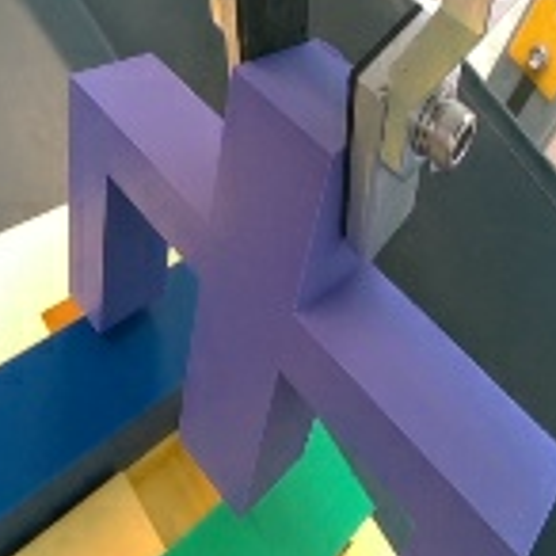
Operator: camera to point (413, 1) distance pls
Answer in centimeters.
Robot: approx. 29.3 centimeters
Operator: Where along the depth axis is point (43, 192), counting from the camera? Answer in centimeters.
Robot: approx. 34.6 centimeters
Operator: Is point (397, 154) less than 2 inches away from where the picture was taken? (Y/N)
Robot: N
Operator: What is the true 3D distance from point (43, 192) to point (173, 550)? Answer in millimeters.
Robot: approx. 210 millimeters
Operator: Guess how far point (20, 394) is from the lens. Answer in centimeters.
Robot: approx. 20.3 centimeters
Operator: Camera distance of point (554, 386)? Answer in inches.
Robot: approx. 10.8 inches
